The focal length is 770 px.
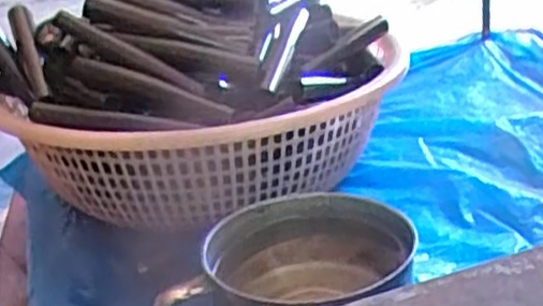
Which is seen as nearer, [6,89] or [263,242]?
[263,242]

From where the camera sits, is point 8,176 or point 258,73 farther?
point 8,176

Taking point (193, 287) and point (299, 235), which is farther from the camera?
point (299, 235)

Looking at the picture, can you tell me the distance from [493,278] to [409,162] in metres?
0.44

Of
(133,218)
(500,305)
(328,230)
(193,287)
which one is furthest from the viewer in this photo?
(133,218)

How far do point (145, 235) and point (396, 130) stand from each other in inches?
12.37

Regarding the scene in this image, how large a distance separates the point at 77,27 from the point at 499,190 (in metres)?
0.40

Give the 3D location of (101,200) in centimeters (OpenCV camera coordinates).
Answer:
(-14.8, 4.1, 68.3)

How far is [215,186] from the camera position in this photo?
643 millimetres

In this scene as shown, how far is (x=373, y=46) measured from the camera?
2.540 ft

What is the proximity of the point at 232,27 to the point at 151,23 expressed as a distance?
89mm

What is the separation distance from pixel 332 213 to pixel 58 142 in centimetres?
23.0

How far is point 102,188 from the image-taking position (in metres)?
0.67

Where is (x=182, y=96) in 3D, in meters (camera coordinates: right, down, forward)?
(-0.073, -0.047, 0.644)

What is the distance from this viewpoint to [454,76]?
3.135 feet

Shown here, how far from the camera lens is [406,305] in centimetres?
31.8

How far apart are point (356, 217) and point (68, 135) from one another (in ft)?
0.78

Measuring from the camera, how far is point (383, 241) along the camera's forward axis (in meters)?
0.54

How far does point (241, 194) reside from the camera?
655 mm

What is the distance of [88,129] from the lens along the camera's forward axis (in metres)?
0.61

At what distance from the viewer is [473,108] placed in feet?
2.81

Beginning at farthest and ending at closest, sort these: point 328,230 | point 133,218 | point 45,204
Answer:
point 45,204
point 133,218
point 328,230

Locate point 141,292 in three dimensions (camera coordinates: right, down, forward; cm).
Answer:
(-10.2, 11.0, 61.6)
